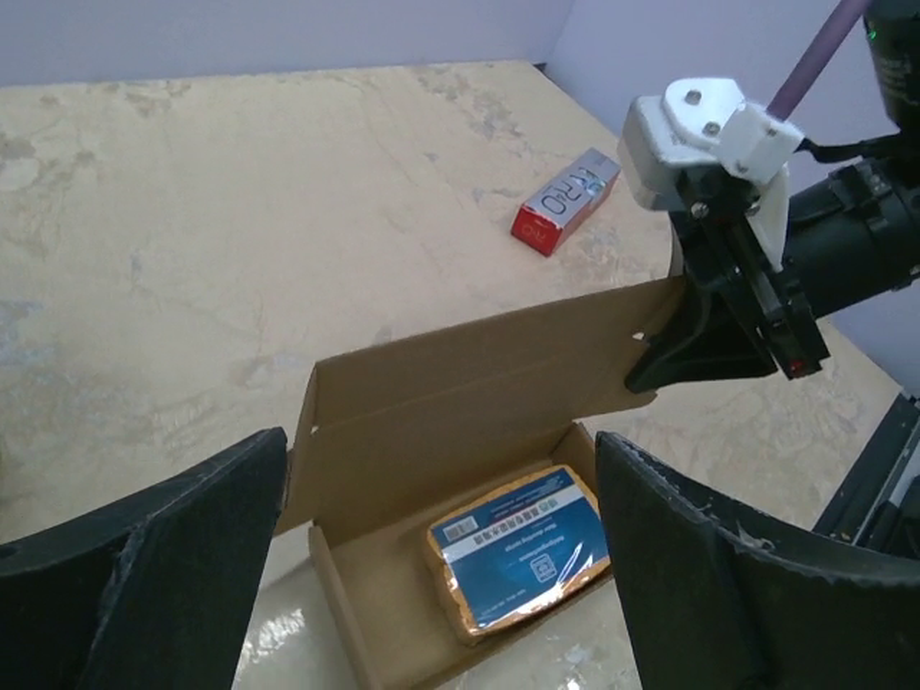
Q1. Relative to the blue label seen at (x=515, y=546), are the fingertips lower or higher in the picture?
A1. higher

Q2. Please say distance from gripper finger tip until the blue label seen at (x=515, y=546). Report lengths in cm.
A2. 20.2 centimetres

